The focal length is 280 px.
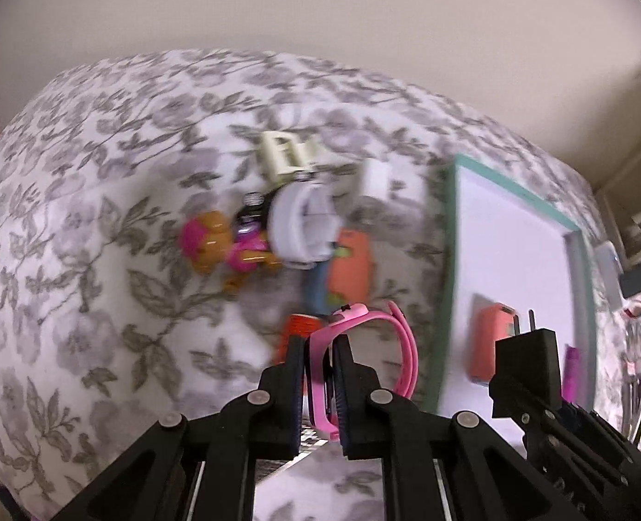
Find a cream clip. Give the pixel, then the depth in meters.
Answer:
[285,153], 0.234 meters

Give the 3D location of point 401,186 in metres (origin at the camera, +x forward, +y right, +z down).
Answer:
(0.271, 0.081, -0.075)

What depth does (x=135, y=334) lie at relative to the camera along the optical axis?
0.17 m

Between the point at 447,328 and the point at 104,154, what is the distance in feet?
1.28

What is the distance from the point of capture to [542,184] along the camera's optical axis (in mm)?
334

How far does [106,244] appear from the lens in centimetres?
20.0

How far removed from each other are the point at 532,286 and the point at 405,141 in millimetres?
220

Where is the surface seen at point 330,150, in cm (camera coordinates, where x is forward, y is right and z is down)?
(27.8, 1.0, -11.4)

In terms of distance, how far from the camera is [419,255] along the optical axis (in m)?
0.24

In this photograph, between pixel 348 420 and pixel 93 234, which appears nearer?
pixel 348 420

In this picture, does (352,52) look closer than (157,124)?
No

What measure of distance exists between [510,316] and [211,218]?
25.1 cm

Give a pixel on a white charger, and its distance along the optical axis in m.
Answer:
[373, 176], 0.217 m

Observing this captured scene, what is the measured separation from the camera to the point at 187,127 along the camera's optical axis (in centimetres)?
27.1

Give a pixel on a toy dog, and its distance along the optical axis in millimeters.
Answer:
[223,243], 189 millimeters

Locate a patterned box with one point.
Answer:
(311,439)

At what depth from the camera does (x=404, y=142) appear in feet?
0.99

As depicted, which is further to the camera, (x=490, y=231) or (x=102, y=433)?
(x=490, y=231)

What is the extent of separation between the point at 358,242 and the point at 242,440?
17.2 cm

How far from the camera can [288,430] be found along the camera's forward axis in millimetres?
67

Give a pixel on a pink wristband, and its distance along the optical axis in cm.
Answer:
(363, 346), 20.0 cm

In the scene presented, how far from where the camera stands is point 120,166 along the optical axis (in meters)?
0.24
